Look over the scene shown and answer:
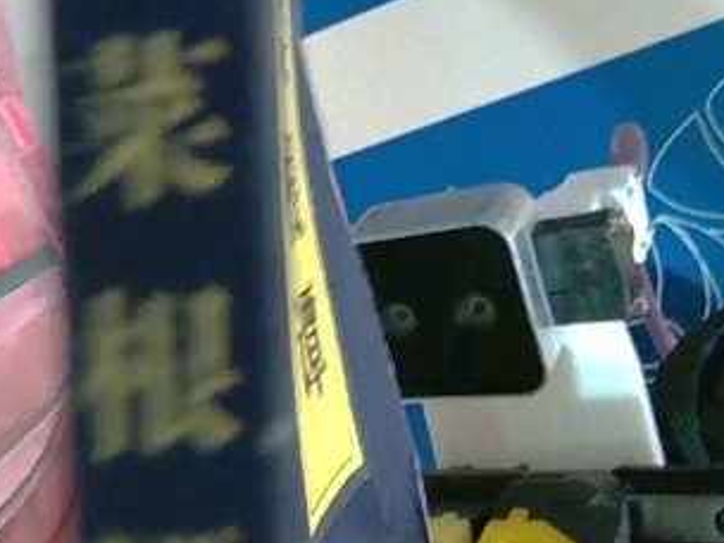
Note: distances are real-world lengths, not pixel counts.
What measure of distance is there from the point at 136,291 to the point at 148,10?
1.6cm

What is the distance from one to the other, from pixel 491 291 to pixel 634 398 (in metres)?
0.039

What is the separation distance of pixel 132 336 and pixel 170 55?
0.052 feet

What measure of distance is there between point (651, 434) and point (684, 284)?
1.764 feet

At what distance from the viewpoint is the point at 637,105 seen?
2.426 feet

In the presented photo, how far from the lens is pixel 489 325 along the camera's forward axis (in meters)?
0.209

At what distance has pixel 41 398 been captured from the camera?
389mm

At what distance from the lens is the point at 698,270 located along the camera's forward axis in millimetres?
723

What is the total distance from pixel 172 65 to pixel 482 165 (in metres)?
0.722

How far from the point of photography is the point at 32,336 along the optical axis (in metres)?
0.392

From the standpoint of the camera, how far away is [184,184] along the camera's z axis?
0.052 metres

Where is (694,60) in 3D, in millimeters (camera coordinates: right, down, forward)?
(242, -156, 732)

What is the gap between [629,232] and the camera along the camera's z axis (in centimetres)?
20.6

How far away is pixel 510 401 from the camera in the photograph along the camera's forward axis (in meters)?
0.217

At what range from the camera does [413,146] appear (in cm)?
77.6

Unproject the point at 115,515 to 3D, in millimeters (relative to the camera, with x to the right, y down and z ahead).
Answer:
(-14, 14, 52)

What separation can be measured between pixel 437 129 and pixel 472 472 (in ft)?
1.908

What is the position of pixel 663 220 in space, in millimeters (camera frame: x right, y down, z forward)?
(219, -38, 732)
